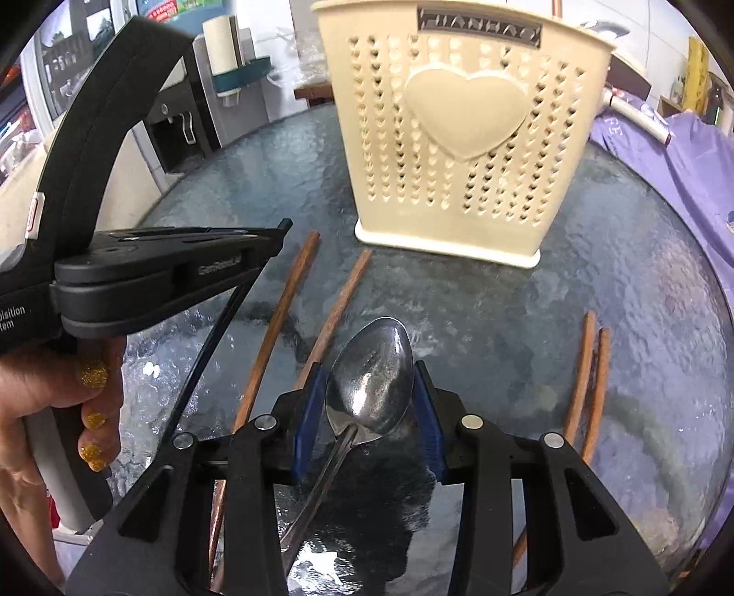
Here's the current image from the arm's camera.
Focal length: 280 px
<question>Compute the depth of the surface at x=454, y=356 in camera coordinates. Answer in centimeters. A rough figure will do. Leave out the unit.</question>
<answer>14</answer>
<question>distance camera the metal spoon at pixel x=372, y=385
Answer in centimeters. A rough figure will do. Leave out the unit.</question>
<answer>11</answer>
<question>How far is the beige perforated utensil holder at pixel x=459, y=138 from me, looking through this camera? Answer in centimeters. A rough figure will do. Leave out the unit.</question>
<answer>12</answer>
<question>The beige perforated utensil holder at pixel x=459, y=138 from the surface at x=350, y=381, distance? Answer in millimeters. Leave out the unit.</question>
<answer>124</answer>
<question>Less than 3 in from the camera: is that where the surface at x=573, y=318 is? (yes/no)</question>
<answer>no</answer>
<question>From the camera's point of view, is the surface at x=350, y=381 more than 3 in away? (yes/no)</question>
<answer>yes</answer>
